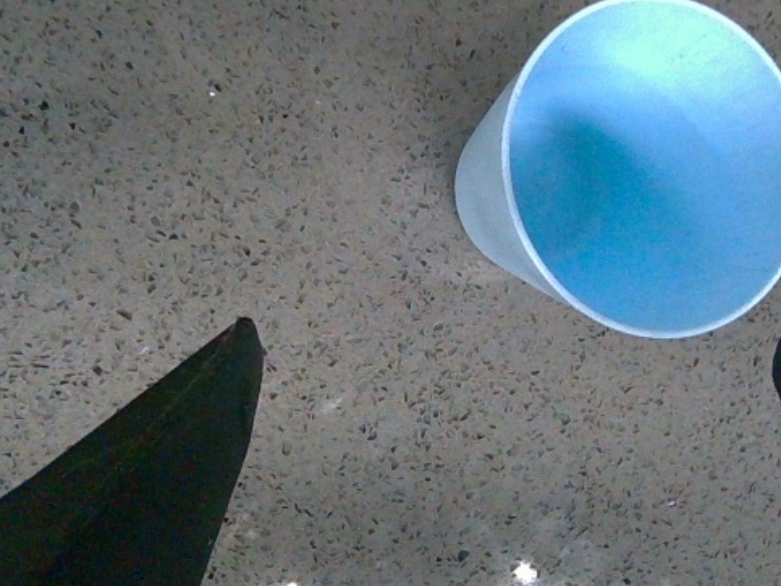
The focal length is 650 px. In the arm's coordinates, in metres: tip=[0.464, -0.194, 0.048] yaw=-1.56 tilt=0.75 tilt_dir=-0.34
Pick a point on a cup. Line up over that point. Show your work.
Cup: at (658, 216)
Going straight down, the gripper lands at: (370, 332)
Gap right in the picture: about 0.075 m
Gap up in the picture: about 0.035 m
Picture right, in the arm's axes = (cos(yaw), sin(yaw)) = (cos(-1.56), sin(-1.56)) = (0.011, -1.000)
Picture up, in the arm's axes = (-sin(yaw), cos(yaw)) = (1.000, 0.011)
Move = gap right * picture right + gap up * picture up = 0.075 * (0.011, -1.000) + 0.035 * (1.000, 0.011) = (0.036, -0.075) m
Target = tip + move = (0.464, -0.194) + (0.036, -0.075) = (0.500, -0.269) m
Length of the move = sqrt(0.036^2 + (-0.075)^2) = 0.083 m
Lined up before moving (within 0.02 m)? 0.083 >= 0.02, so no
